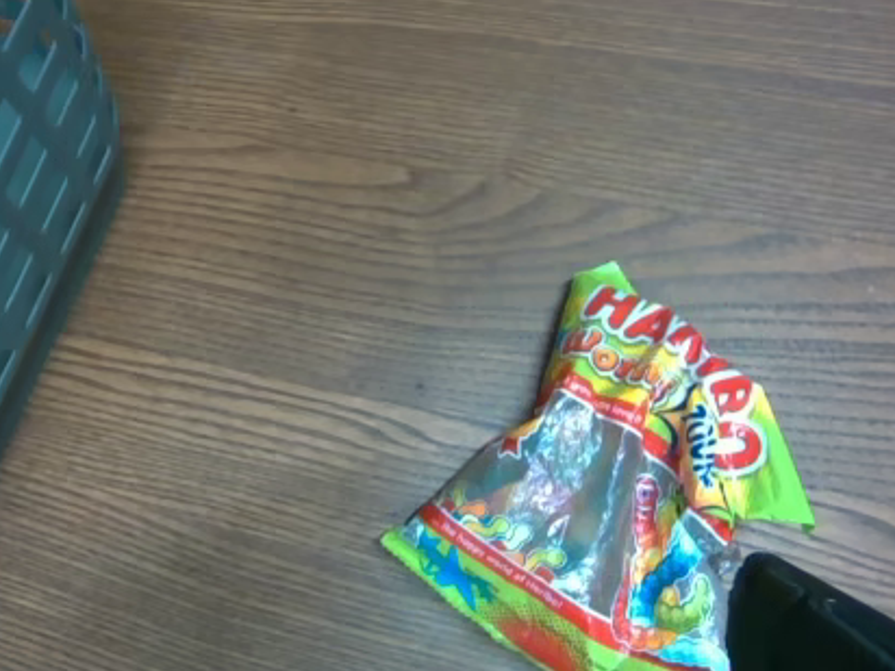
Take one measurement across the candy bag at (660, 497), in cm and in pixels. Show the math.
Actual size ≈ 13.4 cm
Edge pixels: (539, 662), (748, 379)
Size in the image = sqrt((748 - 539)^2 + (662 - 379)^2) = 352 px
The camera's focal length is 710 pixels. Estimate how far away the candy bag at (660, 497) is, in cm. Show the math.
Distance = focal length * actual size / size in the image = 710 * 13.4 / 352 = 27.0 cm
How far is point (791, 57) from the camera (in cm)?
36.2
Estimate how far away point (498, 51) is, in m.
0.380
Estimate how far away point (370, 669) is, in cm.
29.2
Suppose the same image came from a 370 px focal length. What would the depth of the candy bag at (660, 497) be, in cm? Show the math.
Distance = focal length * actual size / size in the image = 370 * 13.4 / 352 = 14.1 cm
